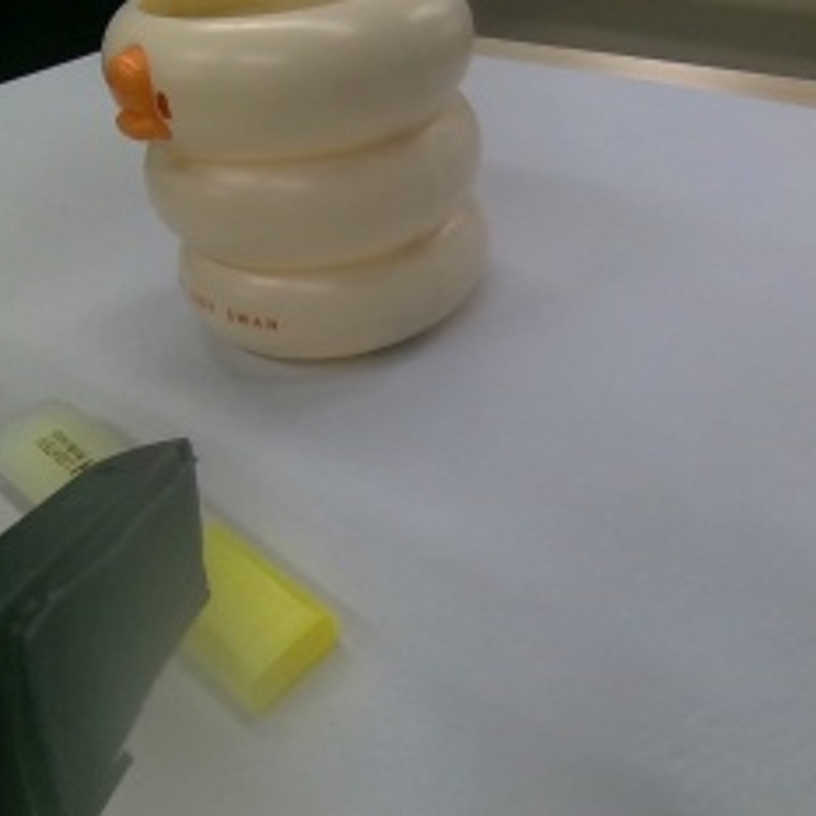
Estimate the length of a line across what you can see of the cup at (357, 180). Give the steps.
Physical size ≈ 9.2 cm
Edge pixels: (145, 180), (474, 180)
Apparent size = 474 − 145 = 329 px
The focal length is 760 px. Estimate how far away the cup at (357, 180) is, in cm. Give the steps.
Depth = focal length × physical size / apparent size = 760 × 9.2 / 329 = 21.3 cm
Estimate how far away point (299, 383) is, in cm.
23.2
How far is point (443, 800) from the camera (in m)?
0.136
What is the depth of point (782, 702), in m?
0.145
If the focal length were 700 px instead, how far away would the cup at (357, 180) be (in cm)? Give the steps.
Depth = focal length × physical size / apparent size = 700 × 9.2 / 329 = 19.6 cm
